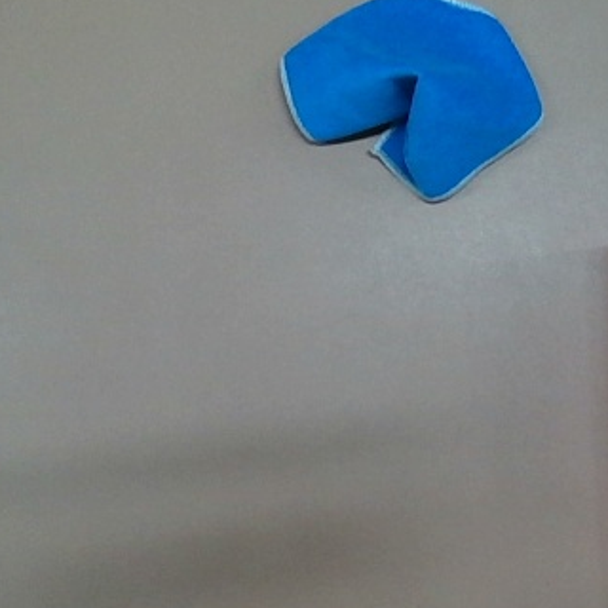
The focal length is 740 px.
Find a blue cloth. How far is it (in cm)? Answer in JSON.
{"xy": [422, 65], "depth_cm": 55.8}
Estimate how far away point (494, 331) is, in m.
0.62
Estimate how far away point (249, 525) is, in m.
0.64
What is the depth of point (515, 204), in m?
0.61
